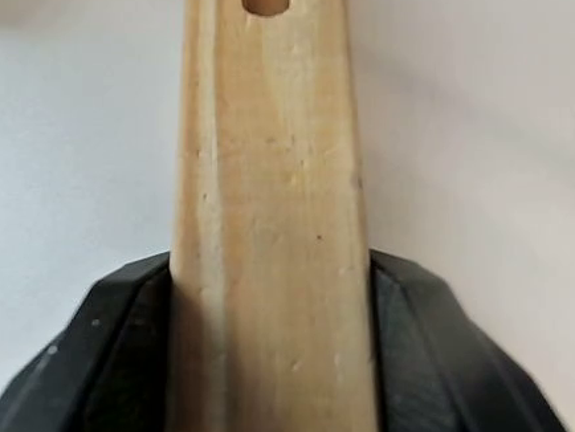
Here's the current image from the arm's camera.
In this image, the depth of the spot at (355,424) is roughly 2.7 inches.
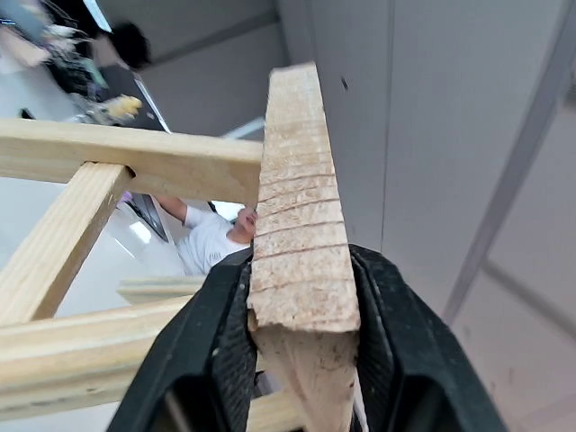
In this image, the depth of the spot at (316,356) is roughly 2.8 inches.
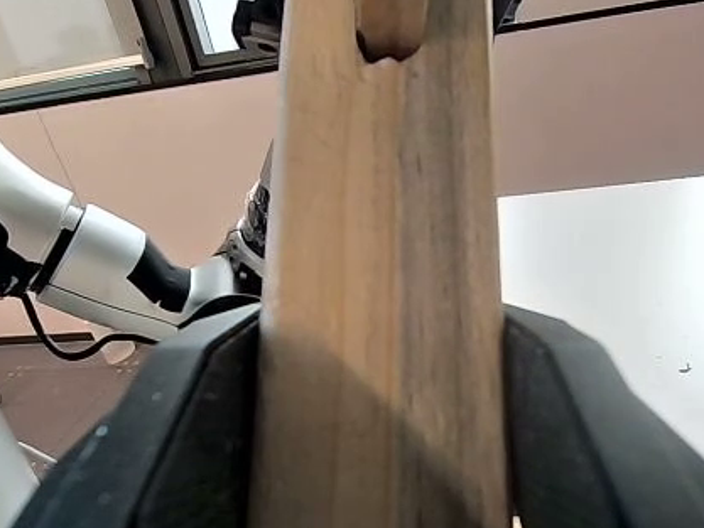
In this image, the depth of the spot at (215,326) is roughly 3.5 inches.
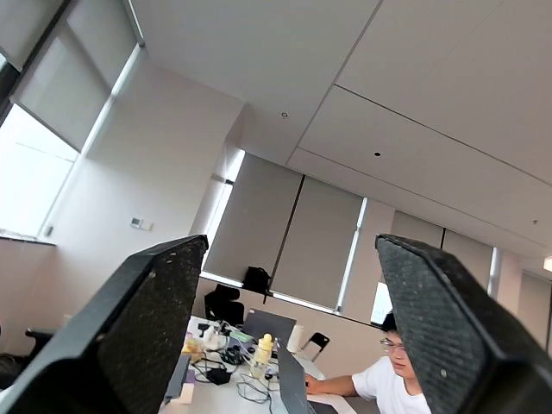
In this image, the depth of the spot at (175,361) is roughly 3.2 inches.
